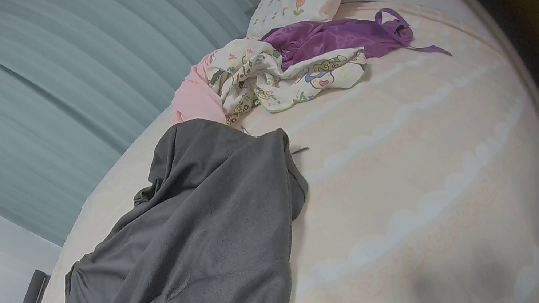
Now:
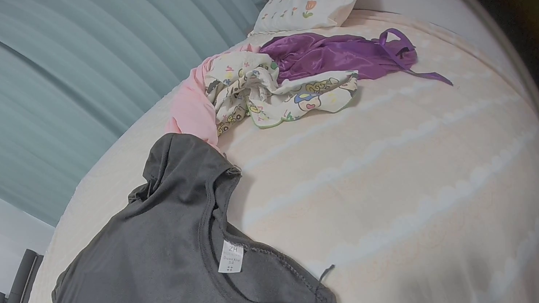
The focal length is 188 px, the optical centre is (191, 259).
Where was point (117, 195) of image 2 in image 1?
[123, 204]
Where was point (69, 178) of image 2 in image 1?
[75, 198]
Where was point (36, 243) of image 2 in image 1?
[44, 263]
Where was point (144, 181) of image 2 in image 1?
[150, 184]
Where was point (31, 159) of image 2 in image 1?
[37, 180]
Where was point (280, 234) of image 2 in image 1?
[323, 210]
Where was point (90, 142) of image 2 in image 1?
[94, 161]
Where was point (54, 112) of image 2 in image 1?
[57, 133]
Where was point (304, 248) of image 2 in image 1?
[358, 222]
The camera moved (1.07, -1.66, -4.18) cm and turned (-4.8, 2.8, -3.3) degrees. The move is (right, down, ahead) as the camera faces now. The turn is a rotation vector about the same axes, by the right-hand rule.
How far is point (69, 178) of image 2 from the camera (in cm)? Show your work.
Same point in image 1: (75, 198)
Lens distortion: too large to triangulate
Depth by eye ≈ 172.9 cm
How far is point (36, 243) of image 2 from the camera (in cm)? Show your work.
Same point in image 1: (44, 263)
Lens distortion: too large to triangulate
Depth by eye ≈ 203.9 cm
